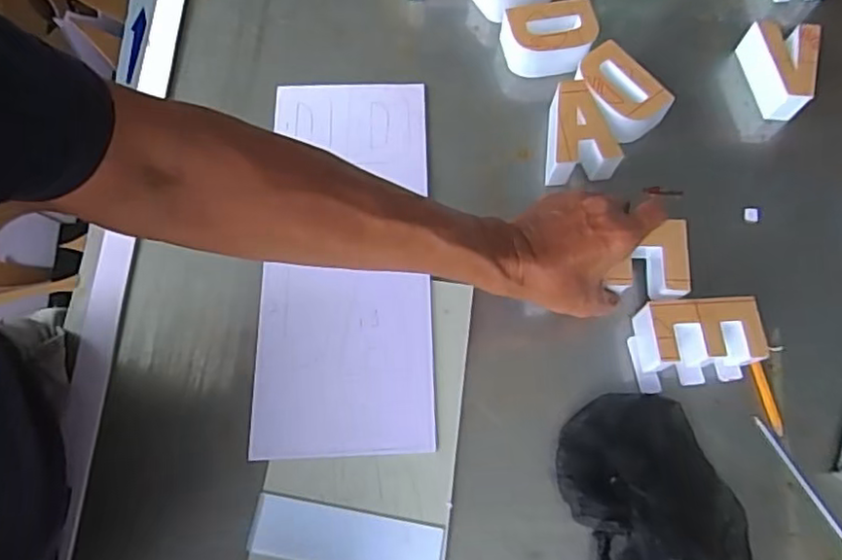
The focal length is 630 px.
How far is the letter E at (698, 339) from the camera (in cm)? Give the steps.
Edges: (628, 349), (764, 332)
True size ~ 10.8 cm
Size in the image = sqrt((764 - 628)**2 + (349 - 332)**2) = 137 px
Distance = focal length * true size / size in the image = 630 * 10.8 / 137 = 49.7 cm
